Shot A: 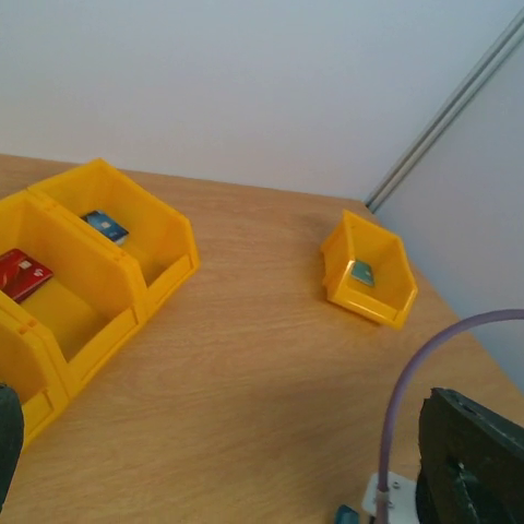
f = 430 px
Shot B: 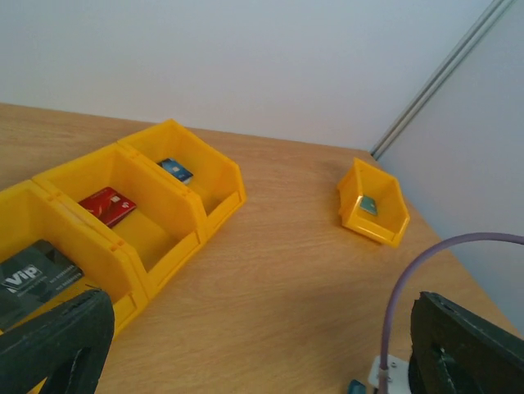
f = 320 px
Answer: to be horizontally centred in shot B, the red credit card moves right.
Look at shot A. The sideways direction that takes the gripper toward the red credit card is left.
